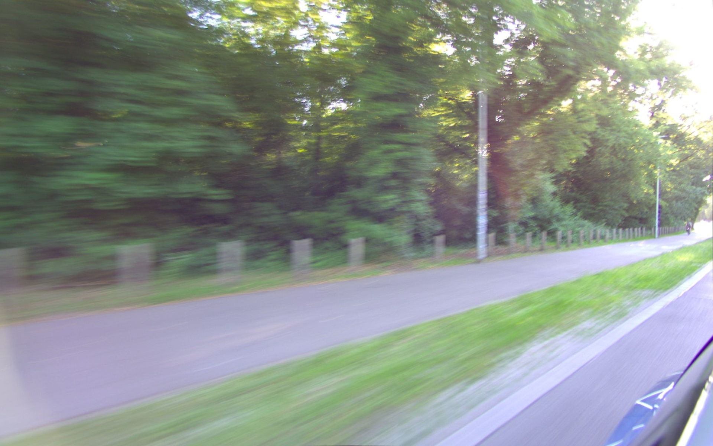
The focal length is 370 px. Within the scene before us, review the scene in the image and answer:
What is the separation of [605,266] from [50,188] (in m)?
14.4

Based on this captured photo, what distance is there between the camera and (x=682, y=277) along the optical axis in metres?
9.86

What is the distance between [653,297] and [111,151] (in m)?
10.9

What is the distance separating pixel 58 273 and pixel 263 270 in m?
3.90

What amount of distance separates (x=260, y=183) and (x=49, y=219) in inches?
254

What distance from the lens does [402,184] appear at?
10.4 m

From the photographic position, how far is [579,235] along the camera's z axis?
2254 cm

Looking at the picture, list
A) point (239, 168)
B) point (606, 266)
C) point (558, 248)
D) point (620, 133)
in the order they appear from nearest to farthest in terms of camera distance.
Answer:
point (606, 266), point (239, 168), point (558, 248), point (620, 133)

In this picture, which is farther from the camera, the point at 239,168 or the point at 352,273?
the point at 239,168

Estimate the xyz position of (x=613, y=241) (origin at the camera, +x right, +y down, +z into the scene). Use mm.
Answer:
(16309, 1350, 22960)

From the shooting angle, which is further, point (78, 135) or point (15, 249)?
point (78, 135)

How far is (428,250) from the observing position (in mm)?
13722

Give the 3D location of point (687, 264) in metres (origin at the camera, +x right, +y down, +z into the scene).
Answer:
(11.27, 1.47, 12.35)

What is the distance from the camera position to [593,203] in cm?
2911

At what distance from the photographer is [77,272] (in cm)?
639

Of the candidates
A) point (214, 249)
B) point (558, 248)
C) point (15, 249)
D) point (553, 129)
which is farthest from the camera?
point (558, 248)

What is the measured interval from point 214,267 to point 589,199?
31.3m

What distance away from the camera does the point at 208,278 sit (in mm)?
7920

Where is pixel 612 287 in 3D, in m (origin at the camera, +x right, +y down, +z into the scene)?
(5.75, 1.46, 8.14)

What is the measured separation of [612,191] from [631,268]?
22.9 meters

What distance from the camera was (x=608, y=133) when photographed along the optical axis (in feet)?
87.4

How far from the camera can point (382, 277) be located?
29.0 ft

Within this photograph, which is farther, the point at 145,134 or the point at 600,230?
the point at 600,230
